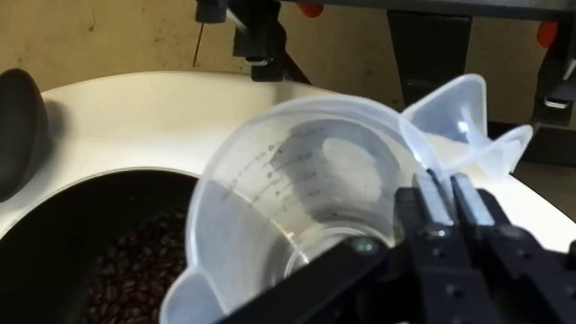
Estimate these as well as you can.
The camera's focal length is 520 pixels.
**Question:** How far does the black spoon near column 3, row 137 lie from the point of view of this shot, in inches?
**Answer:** roughly 16.6 in

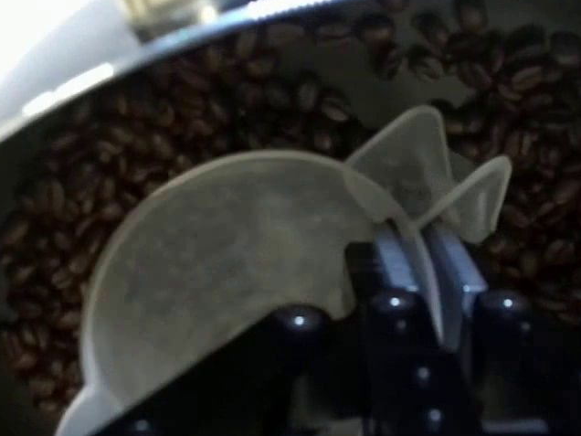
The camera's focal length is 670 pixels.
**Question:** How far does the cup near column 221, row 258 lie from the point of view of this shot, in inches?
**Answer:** roughly 8.2 in

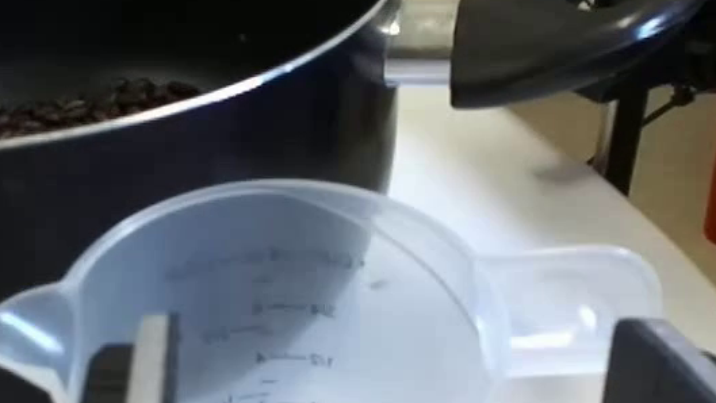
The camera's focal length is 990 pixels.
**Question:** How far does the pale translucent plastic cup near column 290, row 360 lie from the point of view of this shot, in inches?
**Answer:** roughly 8.5 in

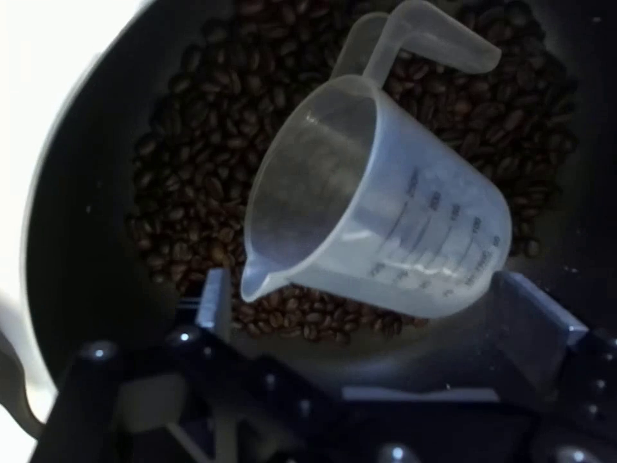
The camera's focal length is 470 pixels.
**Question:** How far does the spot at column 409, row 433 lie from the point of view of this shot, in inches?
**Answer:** roughly 3.2 in

